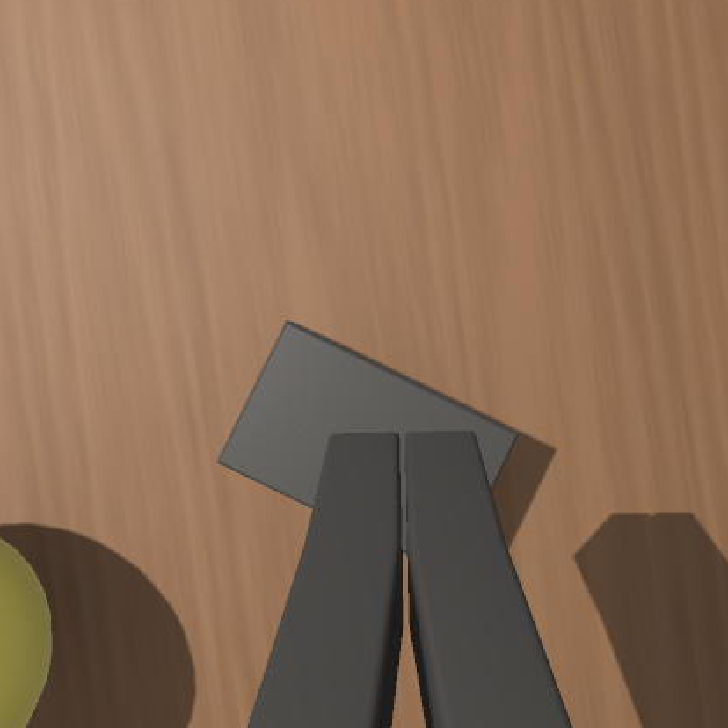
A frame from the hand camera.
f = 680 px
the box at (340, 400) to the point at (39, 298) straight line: 9.1 cm
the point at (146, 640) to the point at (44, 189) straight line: 12.8 cm
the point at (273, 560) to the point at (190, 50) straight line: 14.3 cm
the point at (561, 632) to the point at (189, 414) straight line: 12.0 cm
